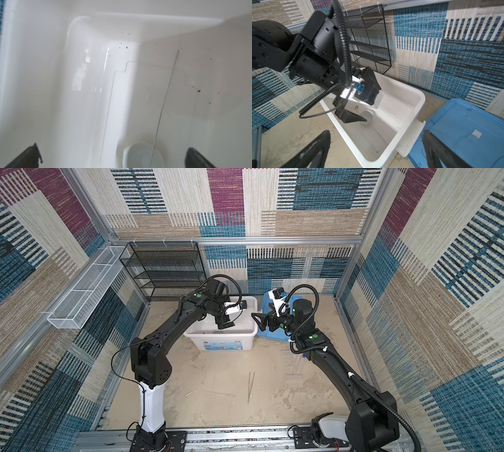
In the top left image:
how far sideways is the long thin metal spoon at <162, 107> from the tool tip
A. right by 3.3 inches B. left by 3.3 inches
A. right by 3.3 inches
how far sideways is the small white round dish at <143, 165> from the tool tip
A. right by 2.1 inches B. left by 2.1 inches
A. right by 2.1 inches
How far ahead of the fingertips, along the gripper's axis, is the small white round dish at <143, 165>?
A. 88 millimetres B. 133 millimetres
A. 88 millimetres
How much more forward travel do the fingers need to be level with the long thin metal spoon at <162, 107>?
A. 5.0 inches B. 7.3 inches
A. 5.0 inches
